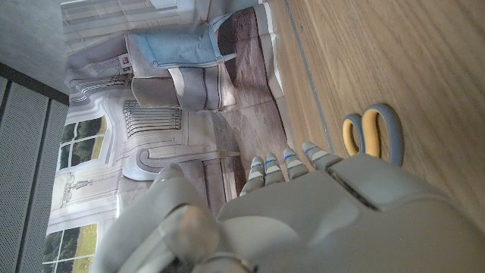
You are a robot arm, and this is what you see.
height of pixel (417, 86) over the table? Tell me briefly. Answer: It's 0 mm up.
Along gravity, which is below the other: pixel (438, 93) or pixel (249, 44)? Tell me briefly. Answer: Pixel (438, 93) is lower.
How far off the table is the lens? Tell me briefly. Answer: The camera is at 122 mm.
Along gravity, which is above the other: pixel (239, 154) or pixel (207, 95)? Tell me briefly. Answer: It's pixel (207, 95).
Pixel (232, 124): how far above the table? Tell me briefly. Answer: It's 205 mm up.
